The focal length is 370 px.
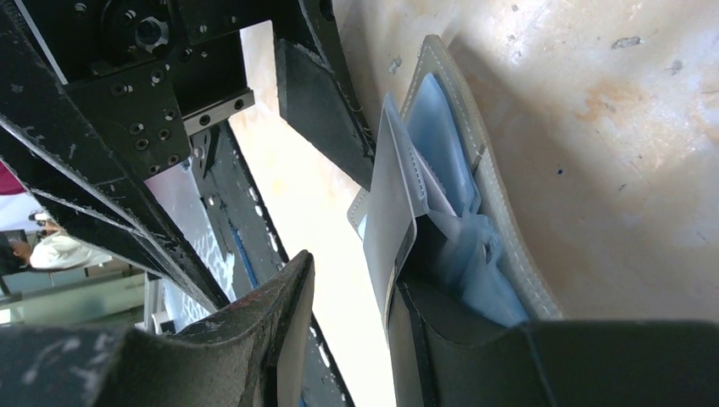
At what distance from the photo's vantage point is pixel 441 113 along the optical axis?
0.388 ft

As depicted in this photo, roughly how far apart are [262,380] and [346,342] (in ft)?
0.55

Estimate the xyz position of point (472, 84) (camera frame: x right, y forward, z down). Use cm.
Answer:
(4.0, 12.9, -4.3)

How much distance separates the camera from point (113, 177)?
4.16 inches

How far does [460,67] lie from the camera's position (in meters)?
0.13

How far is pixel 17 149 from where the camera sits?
117 mm

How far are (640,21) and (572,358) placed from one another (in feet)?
0.32

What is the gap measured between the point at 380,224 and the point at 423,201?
0.04 m

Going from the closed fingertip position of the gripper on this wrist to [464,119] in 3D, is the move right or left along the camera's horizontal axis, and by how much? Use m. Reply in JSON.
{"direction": "right", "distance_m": 0.037}

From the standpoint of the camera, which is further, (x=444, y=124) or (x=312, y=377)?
(x=312, y=377)

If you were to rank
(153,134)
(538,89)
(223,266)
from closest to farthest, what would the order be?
(538,89)
(153,134)
(223,266)

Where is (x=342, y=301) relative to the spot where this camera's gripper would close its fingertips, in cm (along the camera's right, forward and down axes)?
(-0.7, 7.1, 3.7)

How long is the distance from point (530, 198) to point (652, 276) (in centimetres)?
3.8

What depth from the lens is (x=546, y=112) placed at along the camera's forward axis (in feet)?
0.36

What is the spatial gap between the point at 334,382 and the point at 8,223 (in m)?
3.25

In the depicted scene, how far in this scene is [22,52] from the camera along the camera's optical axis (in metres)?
0.09

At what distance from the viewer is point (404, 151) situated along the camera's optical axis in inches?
4.27

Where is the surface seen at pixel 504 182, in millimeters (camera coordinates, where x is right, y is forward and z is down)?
(50, 125, -8)

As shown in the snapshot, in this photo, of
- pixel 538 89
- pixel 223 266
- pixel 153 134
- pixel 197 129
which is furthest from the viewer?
pixel 223 266

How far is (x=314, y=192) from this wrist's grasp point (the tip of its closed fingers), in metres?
0.09

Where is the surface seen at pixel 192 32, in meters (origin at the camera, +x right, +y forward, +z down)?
(-0.065, 0.142, -0.068)

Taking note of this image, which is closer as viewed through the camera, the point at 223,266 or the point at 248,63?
the point at 248,63

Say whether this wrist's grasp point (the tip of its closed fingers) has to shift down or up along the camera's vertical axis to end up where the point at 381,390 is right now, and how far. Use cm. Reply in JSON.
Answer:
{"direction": "down", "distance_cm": 8.1}

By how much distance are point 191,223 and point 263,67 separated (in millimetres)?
288

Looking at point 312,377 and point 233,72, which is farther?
point 312,377

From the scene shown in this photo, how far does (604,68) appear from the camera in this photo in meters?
0.10

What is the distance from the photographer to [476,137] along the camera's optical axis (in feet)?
0.36
